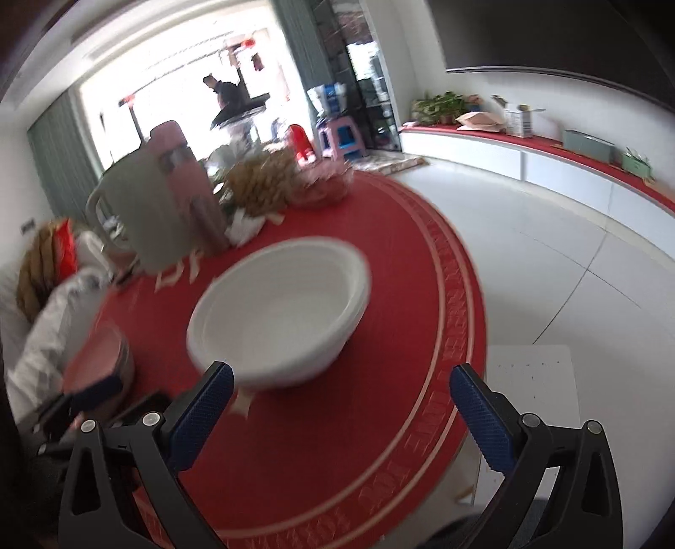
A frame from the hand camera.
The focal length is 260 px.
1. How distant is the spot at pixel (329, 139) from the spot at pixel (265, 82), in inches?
About 58.0 inches apart.
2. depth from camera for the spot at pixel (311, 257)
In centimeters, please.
Roughly 20.8 centimeters from the viewpoint.
